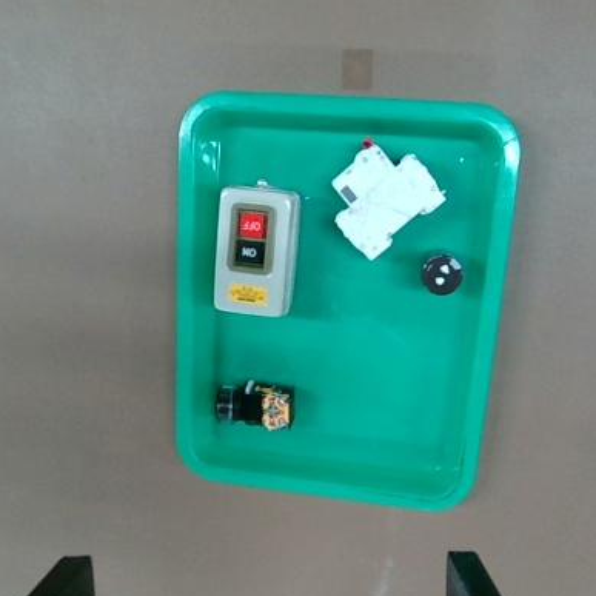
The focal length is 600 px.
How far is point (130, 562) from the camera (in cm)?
61.7
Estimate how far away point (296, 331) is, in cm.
52.5
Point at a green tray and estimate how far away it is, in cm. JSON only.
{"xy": [387, 359], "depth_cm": 51.8}
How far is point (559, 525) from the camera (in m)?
0.531
